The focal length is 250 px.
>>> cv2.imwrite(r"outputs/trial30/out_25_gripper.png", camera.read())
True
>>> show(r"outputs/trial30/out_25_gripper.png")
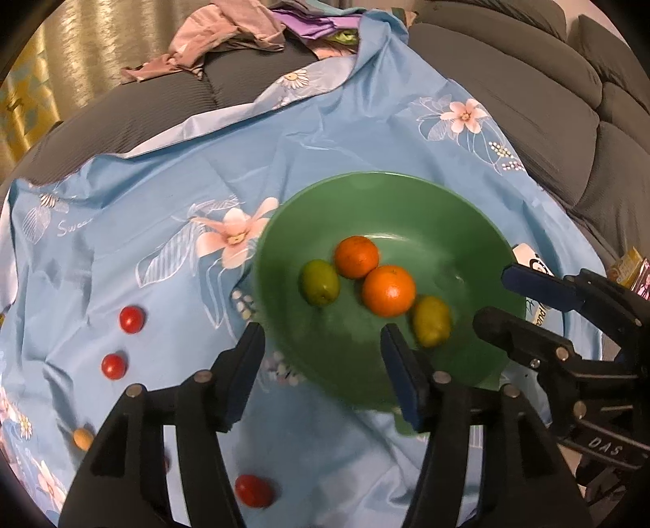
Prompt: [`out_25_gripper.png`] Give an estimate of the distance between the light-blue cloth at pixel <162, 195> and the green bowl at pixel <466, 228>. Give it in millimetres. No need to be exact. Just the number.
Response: 416

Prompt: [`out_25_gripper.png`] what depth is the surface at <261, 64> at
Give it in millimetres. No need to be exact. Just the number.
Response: 400

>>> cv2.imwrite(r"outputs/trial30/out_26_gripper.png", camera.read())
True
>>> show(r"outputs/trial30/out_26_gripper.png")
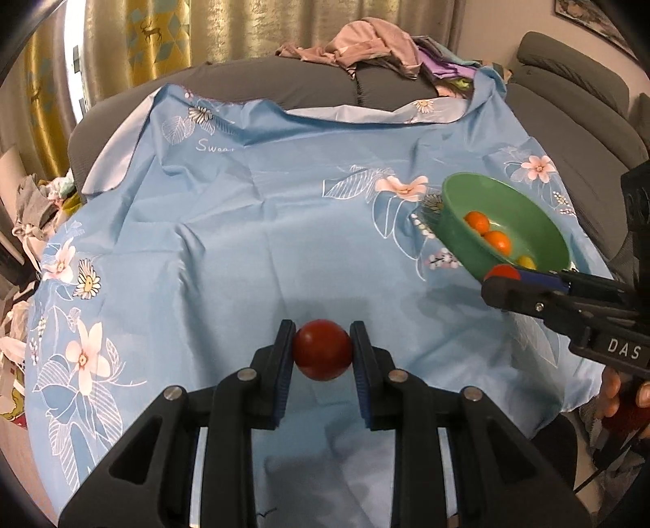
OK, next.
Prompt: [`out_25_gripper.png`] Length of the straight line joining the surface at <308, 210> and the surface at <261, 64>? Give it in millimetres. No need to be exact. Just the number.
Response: 453

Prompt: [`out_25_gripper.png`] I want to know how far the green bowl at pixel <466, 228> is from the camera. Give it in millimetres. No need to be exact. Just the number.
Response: 208

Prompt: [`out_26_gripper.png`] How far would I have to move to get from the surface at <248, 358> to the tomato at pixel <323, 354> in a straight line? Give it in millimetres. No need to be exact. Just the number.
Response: 131

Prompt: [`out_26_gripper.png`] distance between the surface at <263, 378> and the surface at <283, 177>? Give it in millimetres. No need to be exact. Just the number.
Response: 349

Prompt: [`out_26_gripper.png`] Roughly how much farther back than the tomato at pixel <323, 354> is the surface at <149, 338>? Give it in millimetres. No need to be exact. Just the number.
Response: 96

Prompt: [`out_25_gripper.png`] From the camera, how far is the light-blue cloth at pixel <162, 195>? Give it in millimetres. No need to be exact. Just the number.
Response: 323

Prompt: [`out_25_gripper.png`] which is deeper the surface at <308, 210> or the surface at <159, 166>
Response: surface at <159, 166>

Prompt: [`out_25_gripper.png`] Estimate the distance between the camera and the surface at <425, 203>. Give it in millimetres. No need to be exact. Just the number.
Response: 229

